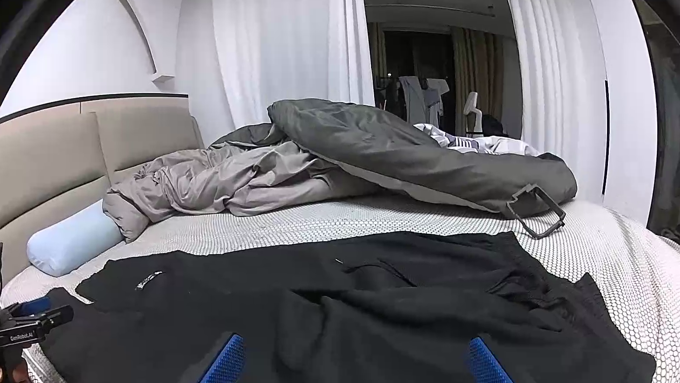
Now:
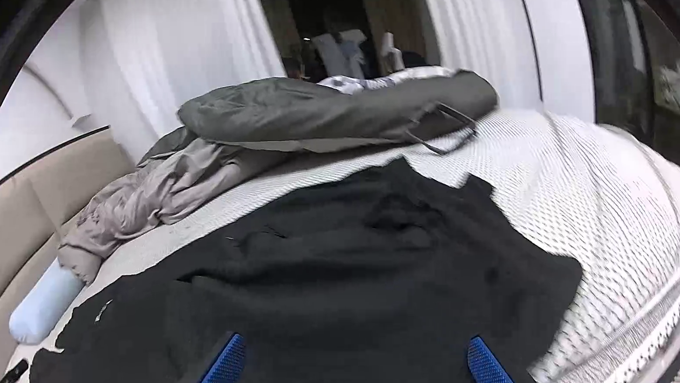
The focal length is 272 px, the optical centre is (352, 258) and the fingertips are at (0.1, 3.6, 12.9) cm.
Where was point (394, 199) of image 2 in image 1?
[518, 277]
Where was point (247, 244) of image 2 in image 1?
[361, 275]
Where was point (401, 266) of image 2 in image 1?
[532, 342]
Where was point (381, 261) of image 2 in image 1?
[515, 333]
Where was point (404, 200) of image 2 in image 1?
[528, 280]
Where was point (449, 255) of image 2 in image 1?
[574, 342]
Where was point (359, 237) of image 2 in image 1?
[492, 305]
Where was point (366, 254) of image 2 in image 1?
[500, 323]
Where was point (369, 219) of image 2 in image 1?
[497, 290]
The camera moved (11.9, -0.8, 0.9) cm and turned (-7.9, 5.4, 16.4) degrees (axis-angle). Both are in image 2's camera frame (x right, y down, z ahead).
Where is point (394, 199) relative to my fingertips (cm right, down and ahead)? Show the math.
Match in image 1: (518, 277)
Lens distortion: too large to triangulate
Depth: about 28.2 cm
Right of the camera = (x - centre x) * depth / focal length = (394 - 352) * 28.2 / 272 = 4.4 cm
Down from the camera = (y - centre y) * depth / focal length = (199 - 258) * 28.2 / 272 = -6.1 cm
Offset = (right, down, depth) - fingertips = (4.4, -6.1, 28.2) - (0.1, 3.6, 12.9) = (4.3, -9.7, 15.3) cm
Would closing now pinch that exact spot? no
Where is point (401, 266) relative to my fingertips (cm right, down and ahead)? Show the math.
Match in image 1: (532, 342)
Lens distortion: too large to triangulate
Depth: about 20.1 cm
Right of the camera = (x - centre x) * depth / focal length = (401 - 352) * 20.1 / 272 = 3.6 cm
Down from the camera = (y - centre y) * depth / focal length = (266 - 258) * 20.1 / 272 = 0.6 cm
Offset = (right, down, depth) - fingertips = (3.6, 0.6, 20.1) - (0.1, 3.6, 12.9) = (3.5, -3.0, 7.2) cm
Would closing now pinch that exact spot? no
